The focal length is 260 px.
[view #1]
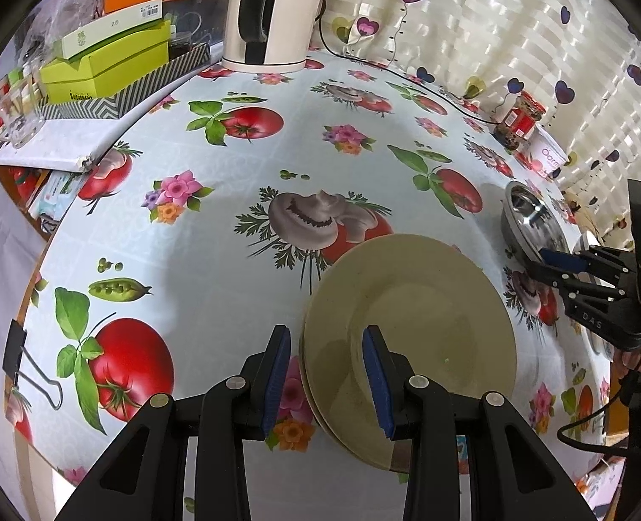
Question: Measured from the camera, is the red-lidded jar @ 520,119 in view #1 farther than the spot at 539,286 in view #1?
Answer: Yes

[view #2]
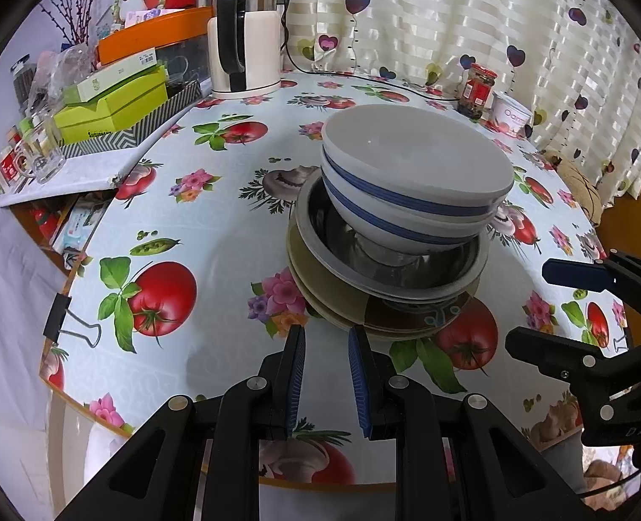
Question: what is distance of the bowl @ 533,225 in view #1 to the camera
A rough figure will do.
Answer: Around 0.25 metres

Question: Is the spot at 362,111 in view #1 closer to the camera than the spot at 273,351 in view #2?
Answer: No

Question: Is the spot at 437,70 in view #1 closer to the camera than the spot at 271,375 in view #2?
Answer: No

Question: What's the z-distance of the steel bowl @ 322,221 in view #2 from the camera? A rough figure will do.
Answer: Around 0.17 metres

